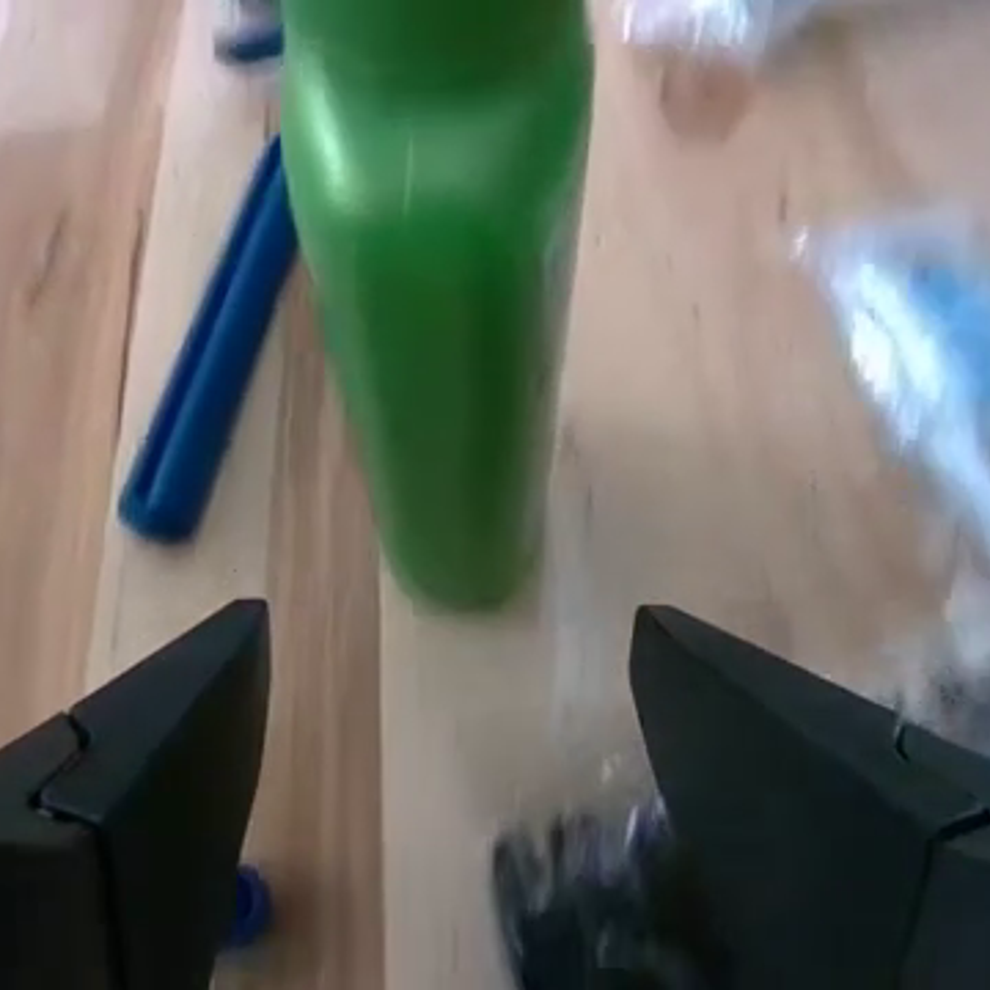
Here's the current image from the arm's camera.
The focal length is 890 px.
Figure out the three-component gripper-frame offset to the small green bottle. Round it.
left 0.01 m, then up 0.05 m, then back 0.03 m
How far ahead of the fingertips, along the approach axis, is the blue razor? Round it.
0.06 m
right shift needed to reach the blue razor? (Y/N)
N
My hand camera: how far up or down to the blue razor from my aim? Round it.
up 0.03 m
